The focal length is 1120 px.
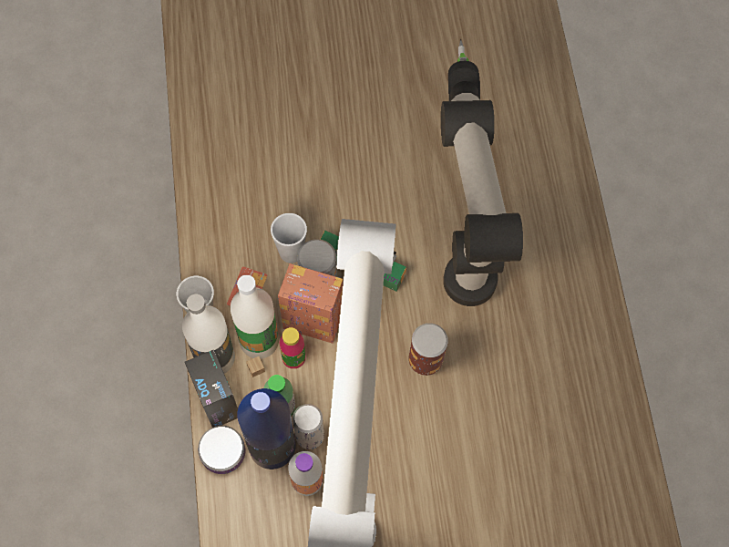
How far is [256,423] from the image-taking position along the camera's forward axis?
183.0cm

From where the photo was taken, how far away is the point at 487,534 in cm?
203.1

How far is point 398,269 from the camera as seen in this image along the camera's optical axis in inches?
85.91

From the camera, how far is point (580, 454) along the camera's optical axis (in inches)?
82.22

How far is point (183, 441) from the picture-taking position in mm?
2883

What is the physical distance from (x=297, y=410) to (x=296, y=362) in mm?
153

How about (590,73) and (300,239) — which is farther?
(590,73)

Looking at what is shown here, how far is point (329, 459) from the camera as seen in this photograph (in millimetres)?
1561

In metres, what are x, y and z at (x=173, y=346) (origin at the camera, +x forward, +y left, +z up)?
(2.978, 0.508, -0.195)

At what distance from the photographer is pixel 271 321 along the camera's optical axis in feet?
6.586

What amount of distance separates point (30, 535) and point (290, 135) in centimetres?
124.5

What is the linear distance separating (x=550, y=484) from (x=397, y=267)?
502 millimetres

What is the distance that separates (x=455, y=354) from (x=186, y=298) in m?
0.528

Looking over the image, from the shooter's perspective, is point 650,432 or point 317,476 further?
point 650,432

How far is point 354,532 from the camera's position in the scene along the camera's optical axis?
1.490 metres

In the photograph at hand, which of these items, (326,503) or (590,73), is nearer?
(326,503)

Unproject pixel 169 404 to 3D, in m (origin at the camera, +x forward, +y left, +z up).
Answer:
(2.919, 0.510, -0.341)
